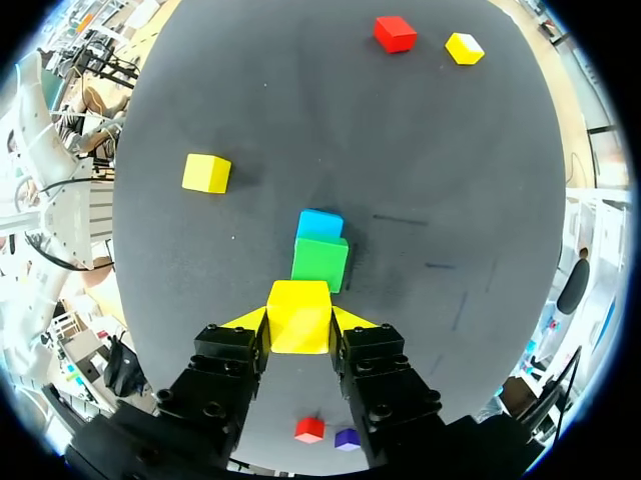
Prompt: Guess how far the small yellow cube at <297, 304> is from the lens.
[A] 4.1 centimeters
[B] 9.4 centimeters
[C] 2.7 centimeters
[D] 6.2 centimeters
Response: [B] 9.4 centimeters

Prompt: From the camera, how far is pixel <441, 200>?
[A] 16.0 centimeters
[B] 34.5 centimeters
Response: [A] 16.0 centimeters

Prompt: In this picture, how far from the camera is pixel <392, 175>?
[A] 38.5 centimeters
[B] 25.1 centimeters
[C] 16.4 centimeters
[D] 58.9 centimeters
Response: [C] 16.4 centimeters

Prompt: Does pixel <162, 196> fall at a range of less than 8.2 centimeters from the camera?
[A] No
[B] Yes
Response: [A] No

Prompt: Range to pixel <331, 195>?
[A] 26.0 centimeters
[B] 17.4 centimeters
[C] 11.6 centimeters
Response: [B] 17.4 centimeters

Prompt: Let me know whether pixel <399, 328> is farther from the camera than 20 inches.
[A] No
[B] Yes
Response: [A] No

